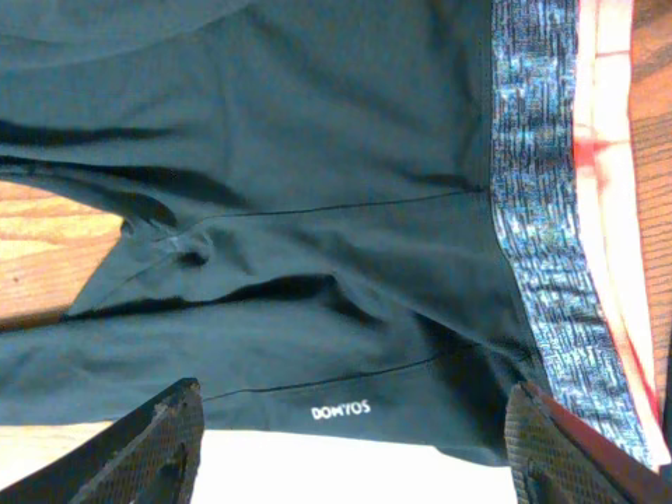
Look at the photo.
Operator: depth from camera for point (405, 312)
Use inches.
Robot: Looks like 10.3 in.
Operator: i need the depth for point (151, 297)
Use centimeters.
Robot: Depth: 31.9 cm.
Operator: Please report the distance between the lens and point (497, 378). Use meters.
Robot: Roughly 0.257 m.
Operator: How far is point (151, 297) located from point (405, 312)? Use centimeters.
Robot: I get 17.7 cm.
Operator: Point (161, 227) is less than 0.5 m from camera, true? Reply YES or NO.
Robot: YES
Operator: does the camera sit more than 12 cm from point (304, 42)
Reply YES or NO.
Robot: YES
